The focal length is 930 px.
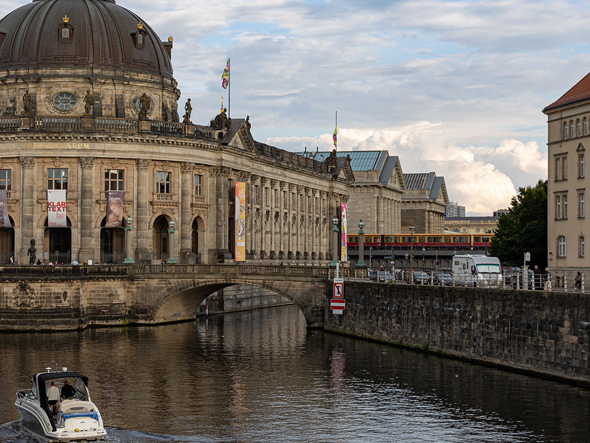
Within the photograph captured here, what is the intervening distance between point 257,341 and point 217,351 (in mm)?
8596

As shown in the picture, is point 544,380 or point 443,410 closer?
point 443,410

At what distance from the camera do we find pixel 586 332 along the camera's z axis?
48.4 meters

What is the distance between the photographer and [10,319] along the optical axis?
79.0m

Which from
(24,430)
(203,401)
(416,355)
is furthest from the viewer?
(416,355)

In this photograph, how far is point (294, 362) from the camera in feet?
199

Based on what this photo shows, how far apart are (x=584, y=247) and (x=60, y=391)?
51453 mm

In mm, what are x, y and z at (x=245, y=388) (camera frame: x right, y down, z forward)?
(-2632, 8909, 49668)

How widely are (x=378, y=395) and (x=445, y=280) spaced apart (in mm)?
23943

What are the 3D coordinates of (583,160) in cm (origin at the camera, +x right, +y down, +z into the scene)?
(2370, -502, 7720)

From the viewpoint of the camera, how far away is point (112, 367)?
187ft

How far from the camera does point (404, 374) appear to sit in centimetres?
5417

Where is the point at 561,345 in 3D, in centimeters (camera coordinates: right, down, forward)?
(1426, 661, 5011)

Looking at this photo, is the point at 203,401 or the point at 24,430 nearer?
the point at 24,430

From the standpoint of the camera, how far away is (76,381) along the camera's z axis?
39114 mm

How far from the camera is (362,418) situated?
40.9m

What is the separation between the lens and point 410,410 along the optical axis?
1693 inches

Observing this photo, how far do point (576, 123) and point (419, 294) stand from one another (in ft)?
77.1

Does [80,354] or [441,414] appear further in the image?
[80,354]

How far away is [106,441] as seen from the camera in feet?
114

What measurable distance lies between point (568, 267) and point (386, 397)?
37352 mm

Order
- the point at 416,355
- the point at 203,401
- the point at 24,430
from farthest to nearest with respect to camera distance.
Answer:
the point at 416,355
the point at 203,401
the point at 24,430

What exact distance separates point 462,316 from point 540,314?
8461mm
